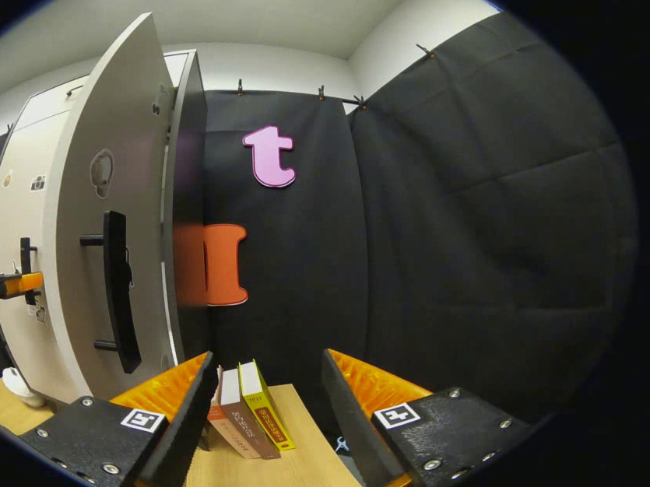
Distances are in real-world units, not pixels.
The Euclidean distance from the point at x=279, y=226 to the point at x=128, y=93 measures 0.767 m.
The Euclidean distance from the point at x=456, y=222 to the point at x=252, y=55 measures 2.218 m.
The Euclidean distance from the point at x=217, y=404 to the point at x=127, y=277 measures 0.342 m.
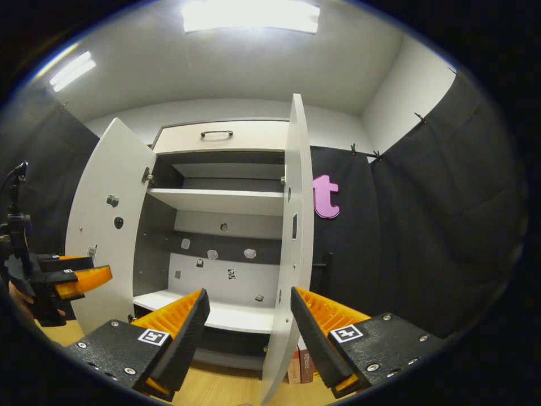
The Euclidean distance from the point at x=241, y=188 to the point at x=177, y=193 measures 0.337 m.
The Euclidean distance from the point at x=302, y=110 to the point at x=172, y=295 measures 0.818 m.
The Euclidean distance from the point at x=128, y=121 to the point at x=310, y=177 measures 3.125 m.
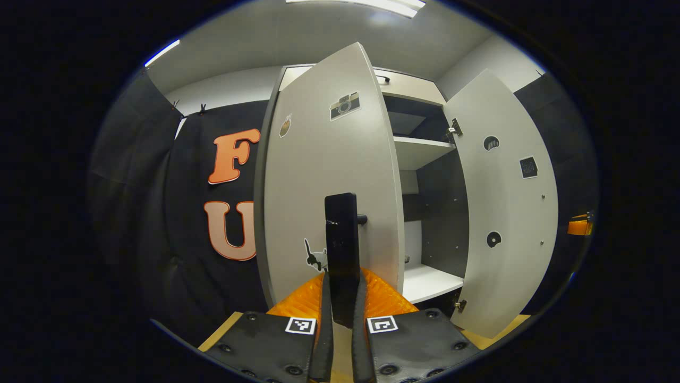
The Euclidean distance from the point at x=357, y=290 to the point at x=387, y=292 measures 0.017 m.
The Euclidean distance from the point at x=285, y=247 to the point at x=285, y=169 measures 0.081 m.
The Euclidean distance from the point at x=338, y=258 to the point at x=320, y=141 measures 0.105 m.
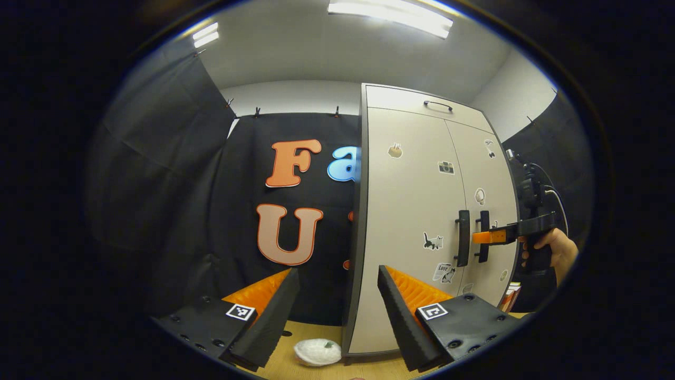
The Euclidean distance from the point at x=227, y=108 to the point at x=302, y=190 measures 0.833 m.
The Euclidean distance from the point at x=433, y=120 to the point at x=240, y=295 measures 0.613 m.
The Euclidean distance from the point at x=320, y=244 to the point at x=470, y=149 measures 0.743 m.
